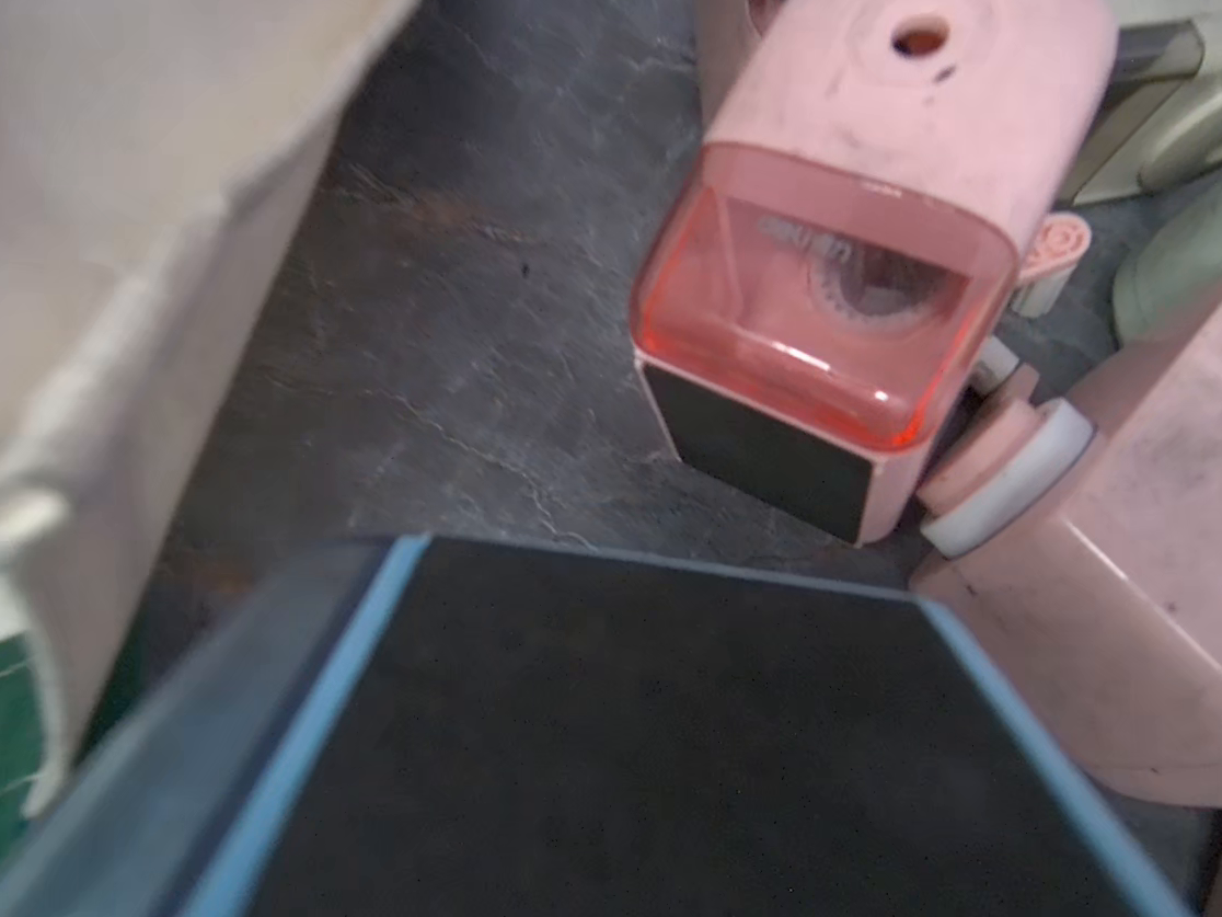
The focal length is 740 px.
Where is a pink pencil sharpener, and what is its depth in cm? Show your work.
Position in the image: (894, 135)
Edges: (707, 135), (1014, 286)
Apparent size = sqrt((1014 - 707)^2 + (286 - 135)^2) = 342 px
Real size: about 5.4 cm
Distance = focal length * real size / apparent size = 740 * 5.4 / 342 = 11.7 cm
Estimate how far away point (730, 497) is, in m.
0.171
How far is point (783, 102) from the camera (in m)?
0.118
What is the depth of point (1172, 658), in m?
0.122
